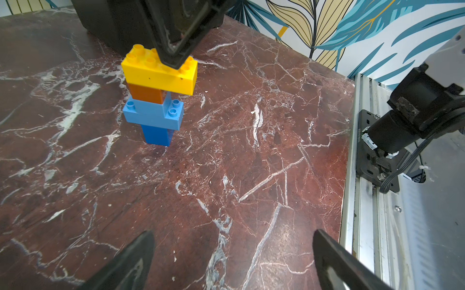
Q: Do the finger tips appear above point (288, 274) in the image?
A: yes
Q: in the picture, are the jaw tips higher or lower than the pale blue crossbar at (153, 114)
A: lower
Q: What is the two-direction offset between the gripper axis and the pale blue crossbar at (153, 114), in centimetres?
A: 9.3 cm to the left, 3.1 cm up
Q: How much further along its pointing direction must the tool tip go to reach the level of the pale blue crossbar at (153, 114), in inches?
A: 4.8 in
